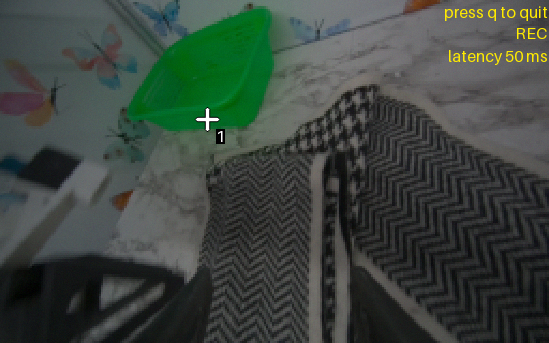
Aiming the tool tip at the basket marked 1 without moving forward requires 14 cm left and 0 cm up.
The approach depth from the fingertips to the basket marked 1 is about 33 cm.
